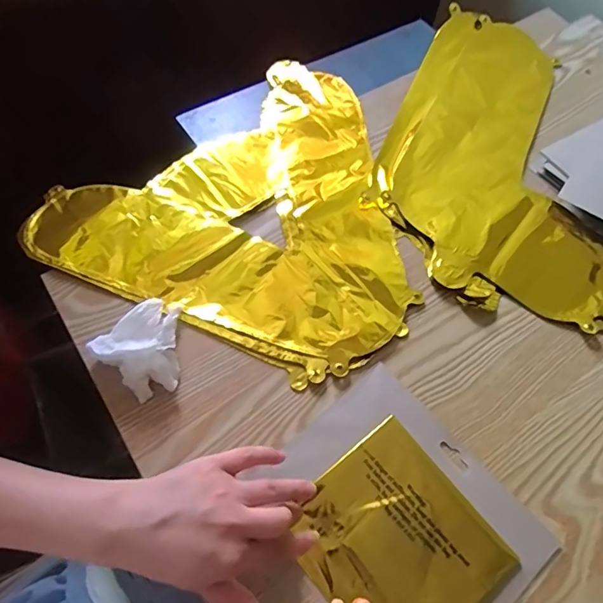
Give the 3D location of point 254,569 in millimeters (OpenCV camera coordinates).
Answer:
(-31, 177, 320)

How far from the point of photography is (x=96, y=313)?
1.460 ft

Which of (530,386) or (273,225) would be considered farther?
(273,225)

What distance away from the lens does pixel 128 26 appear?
2.968ft

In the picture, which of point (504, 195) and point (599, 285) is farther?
point (504, 195)

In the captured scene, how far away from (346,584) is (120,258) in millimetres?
350

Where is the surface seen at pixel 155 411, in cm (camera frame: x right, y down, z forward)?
(-12.2, 9.2, 40.4)

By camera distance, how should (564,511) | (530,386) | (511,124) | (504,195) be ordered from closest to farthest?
(564,511), (530,386), (504,195), (511,124)

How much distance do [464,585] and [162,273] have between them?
36.6 centimetres

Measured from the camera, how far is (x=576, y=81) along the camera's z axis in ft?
2.127

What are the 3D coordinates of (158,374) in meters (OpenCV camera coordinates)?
(-0.118, 0.060, 0.398)

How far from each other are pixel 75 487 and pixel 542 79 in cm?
70.0

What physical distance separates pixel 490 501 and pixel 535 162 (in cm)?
38.8

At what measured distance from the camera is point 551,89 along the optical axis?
0.633m

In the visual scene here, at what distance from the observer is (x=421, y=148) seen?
56.3cm

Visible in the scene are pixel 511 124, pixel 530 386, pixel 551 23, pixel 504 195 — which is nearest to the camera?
pixel 530 386

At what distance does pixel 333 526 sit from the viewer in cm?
36.8

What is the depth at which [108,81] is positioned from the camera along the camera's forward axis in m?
0.967

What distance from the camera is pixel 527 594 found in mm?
355

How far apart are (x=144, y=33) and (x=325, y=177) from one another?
0.648m

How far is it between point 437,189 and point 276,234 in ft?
0.616

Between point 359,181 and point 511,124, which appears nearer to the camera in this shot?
point 359,181

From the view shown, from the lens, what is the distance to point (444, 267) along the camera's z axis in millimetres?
481
